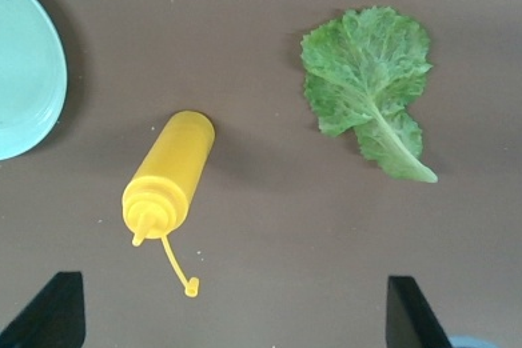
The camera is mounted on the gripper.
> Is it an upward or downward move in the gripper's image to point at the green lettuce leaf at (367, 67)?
up
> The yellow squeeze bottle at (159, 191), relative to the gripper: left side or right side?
left
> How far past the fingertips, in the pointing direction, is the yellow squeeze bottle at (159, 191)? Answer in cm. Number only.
19.4
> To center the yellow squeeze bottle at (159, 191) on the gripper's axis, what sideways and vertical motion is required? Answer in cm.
left: 6.7 and down: 2.7
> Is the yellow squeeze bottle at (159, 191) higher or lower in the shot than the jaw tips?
higher
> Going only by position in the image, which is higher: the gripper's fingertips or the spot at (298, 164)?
the spot at (298, 164)
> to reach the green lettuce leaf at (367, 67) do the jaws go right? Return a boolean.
true
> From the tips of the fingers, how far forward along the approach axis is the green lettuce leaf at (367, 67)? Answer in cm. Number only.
29.1
